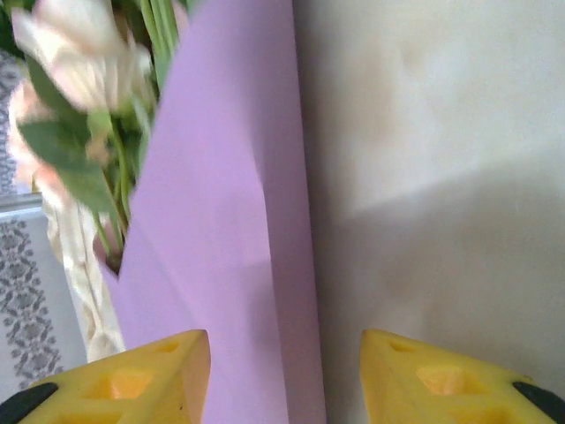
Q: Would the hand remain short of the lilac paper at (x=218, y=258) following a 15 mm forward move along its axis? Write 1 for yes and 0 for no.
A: 1
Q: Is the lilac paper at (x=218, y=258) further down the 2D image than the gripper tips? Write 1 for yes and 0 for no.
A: 0
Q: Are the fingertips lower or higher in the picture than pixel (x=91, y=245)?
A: lower
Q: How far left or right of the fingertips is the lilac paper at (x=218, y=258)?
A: 0.02 m left
